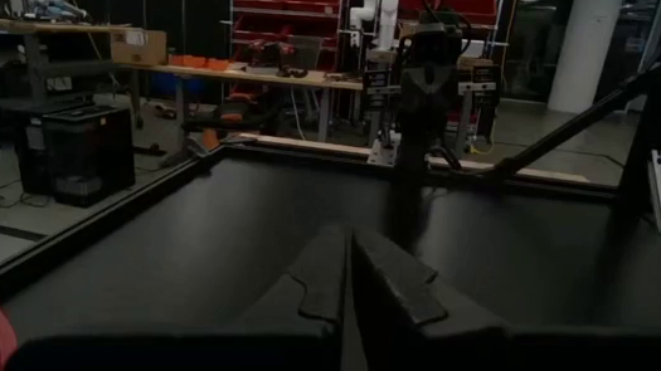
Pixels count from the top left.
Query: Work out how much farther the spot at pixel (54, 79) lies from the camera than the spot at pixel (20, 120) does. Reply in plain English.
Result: Around 2.5 feet deeper.
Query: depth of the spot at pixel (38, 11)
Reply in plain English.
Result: Roughly 9.7 feet.
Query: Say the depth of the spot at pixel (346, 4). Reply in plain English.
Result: The depth is 11.1 feet.
